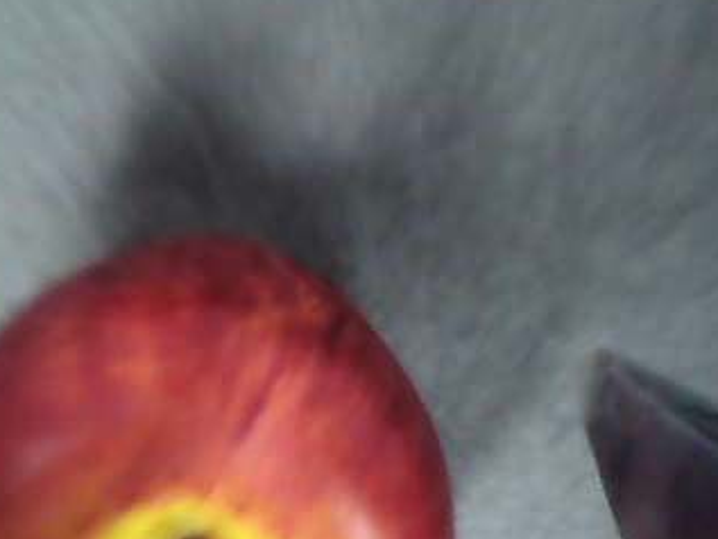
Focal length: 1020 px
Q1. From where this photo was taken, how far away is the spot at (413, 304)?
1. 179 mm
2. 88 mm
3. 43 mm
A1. 1

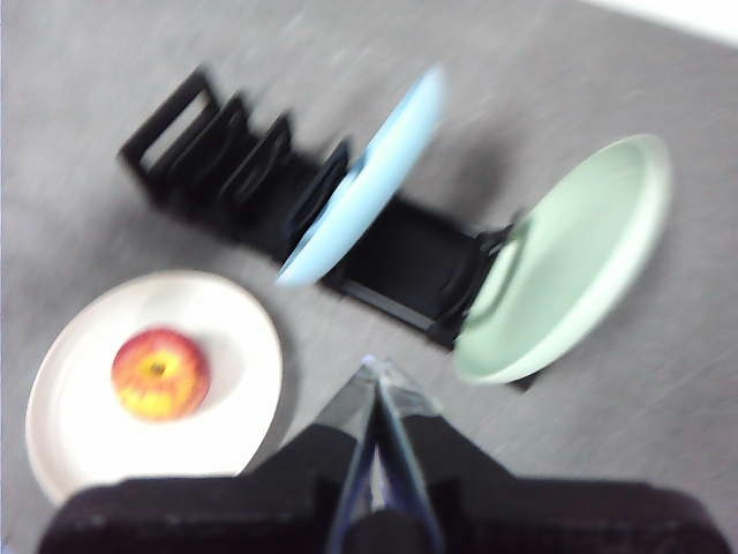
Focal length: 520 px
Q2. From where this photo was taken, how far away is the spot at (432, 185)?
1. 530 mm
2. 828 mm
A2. 1

